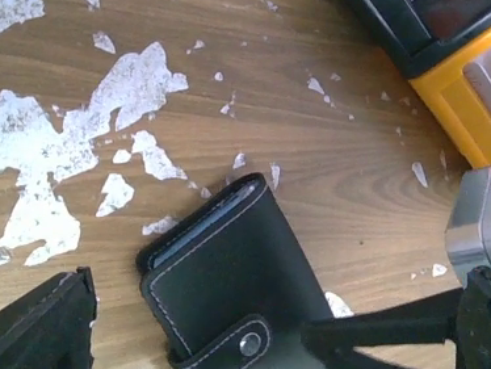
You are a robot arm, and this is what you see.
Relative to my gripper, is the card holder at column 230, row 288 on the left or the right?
left

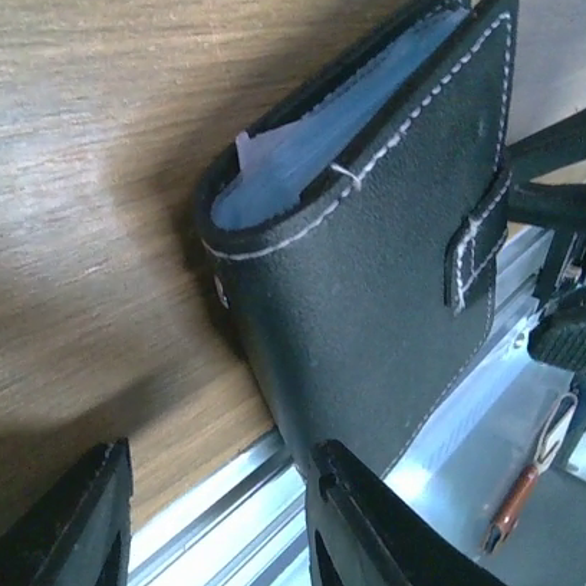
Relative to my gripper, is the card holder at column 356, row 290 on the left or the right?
right

